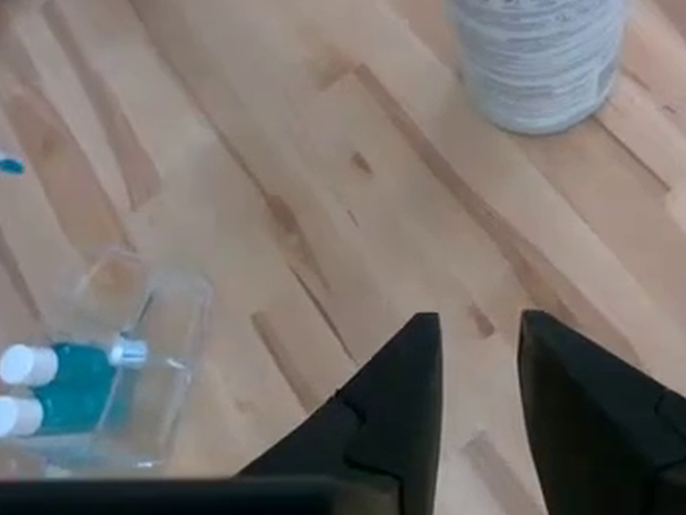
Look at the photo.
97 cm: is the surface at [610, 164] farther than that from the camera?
no
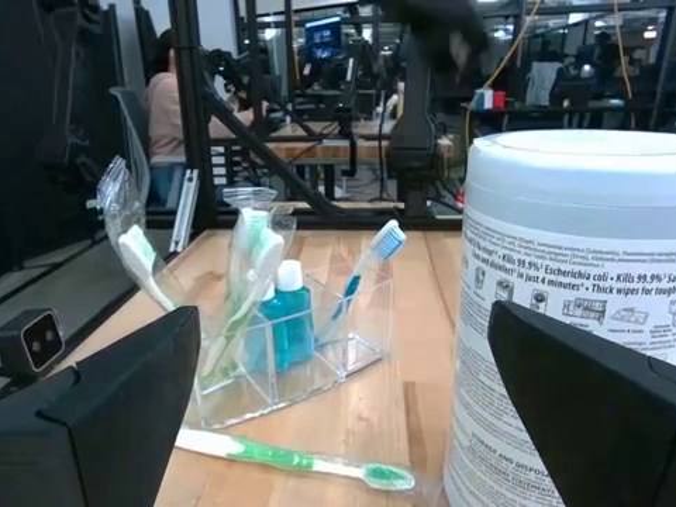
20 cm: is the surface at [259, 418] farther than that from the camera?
yes
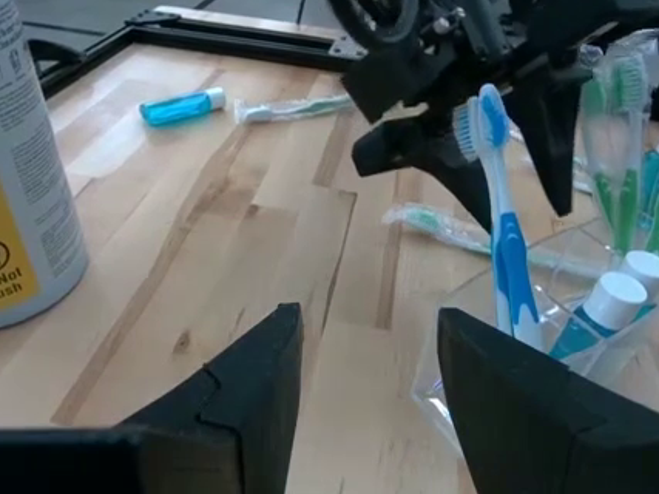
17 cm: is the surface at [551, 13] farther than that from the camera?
yes
